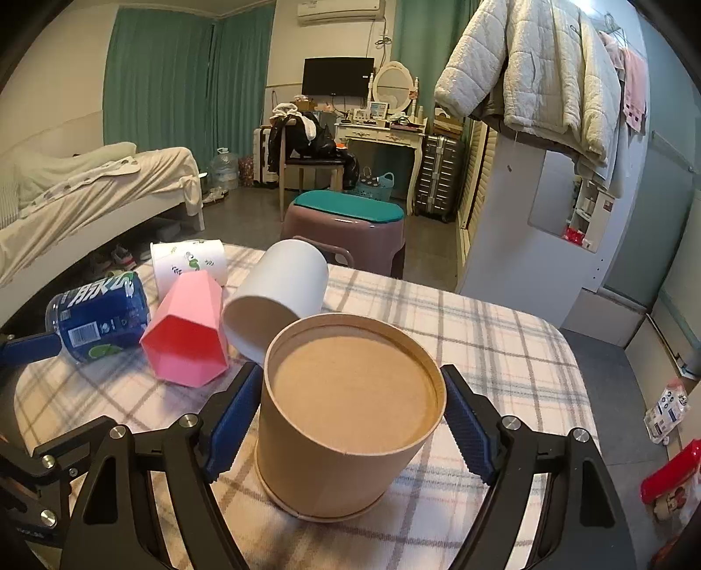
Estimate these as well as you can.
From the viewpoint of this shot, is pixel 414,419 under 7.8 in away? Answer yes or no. yes
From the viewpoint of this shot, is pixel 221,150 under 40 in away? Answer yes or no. no
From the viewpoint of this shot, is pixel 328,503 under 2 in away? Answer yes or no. no
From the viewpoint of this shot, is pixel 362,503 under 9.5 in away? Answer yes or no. yes
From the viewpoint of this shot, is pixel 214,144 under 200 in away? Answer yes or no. yes
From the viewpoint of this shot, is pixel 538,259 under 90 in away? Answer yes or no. yes
